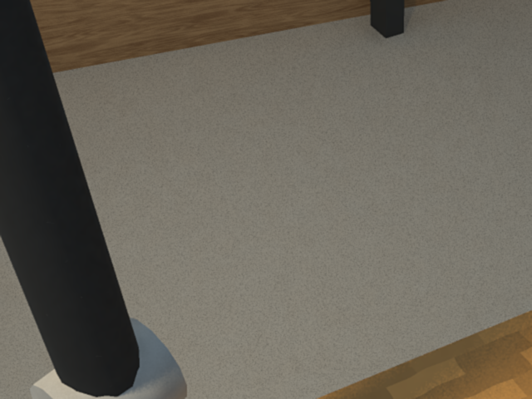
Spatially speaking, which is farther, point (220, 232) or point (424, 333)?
point (220, 232)

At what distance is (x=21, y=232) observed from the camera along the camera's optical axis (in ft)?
1.318

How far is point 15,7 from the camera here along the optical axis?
348 millimetres

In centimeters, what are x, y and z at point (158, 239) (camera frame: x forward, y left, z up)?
(220.0, 27.3, -10.2)

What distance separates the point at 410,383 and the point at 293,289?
1.323 meters

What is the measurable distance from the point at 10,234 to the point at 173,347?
5.078 feet

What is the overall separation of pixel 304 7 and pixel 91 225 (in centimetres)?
260.9

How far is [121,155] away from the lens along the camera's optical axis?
2.495 metres

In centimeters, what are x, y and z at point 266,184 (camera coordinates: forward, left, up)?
(233.3, -0.1, 3.9)

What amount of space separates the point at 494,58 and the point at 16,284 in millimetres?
1594

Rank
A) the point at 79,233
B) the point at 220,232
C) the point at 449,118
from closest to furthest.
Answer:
the point at 79,233
the point at 220,232
the point at 449,118

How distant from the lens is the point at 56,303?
429 mm

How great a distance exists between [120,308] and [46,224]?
0.079 metres

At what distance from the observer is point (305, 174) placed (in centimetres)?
235.1

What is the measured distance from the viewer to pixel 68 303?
1.411 feet

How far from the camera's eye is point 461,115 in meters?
2.499

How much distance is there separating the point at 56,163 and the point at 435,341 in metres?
1.584

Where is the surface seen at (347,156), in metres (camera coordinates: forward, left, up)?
(2.398, -0.226, 0.118)

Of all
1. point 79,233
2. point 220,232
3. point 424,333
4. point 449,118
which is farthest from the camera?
point 449,118

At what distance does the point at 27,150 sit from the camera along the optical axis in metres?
0.376

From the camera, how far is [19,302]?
207.1cm

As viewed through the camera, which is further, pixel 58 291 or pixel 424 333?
pixel 424 333

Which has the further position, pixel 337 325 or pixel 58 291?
pixel 337 325
